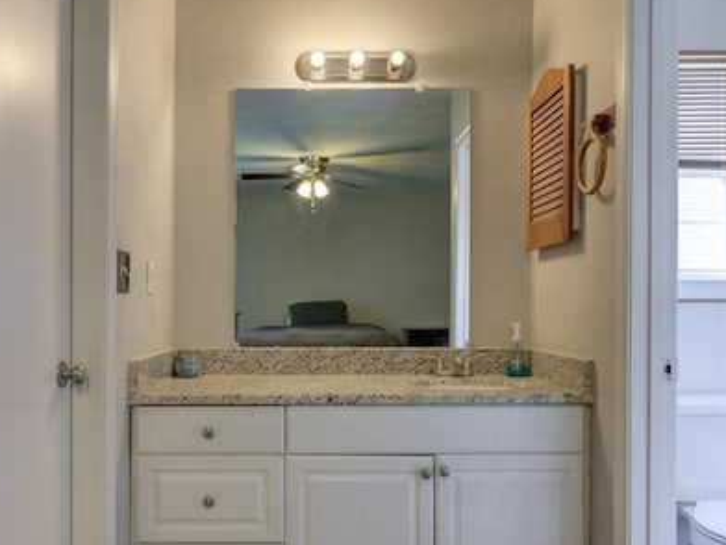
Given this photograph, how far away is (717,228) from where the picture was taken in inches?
103

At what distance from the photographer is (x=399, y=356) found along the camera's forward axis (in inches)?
95.3

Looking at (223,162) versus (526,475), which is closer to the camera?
(526,475)

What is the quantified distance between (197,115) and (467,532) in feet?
5.99

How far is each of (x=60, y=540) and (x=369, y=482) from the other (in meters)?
0.90

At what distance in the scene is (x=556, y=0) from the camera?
231 centimetres

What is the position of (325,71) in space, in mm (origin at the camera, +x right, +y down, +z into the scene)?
(-163, -801, 2435)

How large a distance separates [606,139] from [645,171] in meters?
0.19

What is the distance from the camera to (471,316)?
2477 millimetres

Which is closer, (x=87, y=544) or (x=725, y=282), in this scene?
(x=87, y=544)

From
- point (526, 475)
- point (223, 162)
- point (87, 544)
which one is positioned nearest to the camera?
point (87, 544)

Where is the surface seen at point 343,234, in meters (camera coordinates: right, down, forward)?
(-0.09, -0.15, 2.42)

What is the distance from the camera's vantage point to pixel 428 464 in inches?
72.8

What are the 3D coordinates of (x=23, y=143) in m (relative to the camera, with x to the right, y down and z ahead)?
(-0.73, -0.27, 1.21)

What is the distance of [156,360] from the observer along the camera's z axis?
2.00 meters

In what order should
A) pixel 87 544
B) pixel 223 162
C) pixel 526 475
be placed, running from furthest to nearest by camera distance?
pixel 223 162
pixel 526 475
pixel 87 544

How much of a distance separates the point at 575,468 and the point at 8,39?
1896 mm

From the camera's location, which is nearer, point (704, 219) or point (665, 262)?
point (665, 262)

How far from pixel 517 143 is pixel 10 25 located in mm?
1901

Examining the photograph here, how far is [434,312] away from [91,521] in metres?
1.49

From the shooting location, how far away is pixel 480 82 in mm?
2530

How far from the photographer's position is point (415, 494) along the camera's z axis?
6.04 ft

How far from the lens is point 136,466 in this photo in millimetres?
1743
